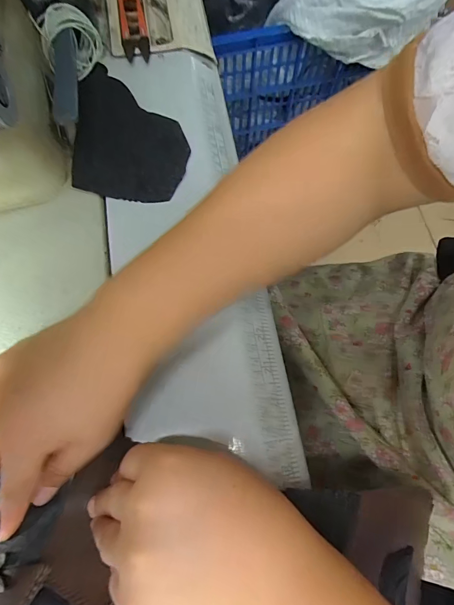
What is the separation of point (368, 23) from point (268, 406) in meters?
0.583

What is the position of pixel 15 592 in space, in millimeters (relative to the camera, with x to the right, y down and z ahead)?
(-125, 171, 222)

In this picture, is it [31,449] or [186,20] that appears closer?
[31,449]

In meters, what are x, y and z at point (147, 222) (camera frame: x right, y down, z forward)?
(-0.066, -0.067, 0.316)

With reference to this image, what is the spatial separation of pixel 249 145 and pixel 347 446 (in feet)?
2.097

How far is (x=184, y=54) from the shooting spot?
373mm

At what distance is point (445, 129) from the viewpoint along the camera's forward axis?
7.31 inches

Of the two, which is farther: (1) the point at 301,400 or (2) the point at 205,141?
(1) the point at 301,400

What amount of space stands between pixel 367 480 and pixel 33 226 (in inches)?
16.04

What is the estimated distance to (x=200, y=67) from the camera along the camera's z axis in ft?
1.244

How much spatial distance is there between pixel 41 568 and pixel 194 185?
29.1 cm

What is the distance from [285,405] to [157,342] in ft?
0.395

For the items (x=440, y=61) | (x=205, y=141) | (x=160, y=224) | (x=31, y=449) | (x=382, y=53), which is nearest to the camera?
(x=440, y=61)

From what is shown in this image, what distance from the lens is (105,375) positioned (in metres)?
0.215

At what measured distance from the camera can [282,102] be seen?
0.722 metres

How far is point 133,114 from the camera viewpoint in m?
0.339

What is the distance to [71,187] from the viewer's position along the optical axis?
32.0cm

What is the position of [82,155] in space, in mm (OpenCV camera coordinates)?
(-125, -128, 327)

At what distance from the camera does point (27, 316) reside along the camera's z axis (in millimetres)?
287

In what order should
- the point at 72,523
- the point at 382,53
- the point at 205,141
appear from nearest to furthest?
1. the point at 72,523
2. the point at 205,141
3. the point at 382,53

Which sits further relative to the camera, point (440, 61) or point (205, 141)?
point (205, 141)

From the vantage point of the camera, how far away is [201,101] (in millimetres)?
363

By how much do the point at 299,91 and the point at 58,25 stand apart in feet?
1.625
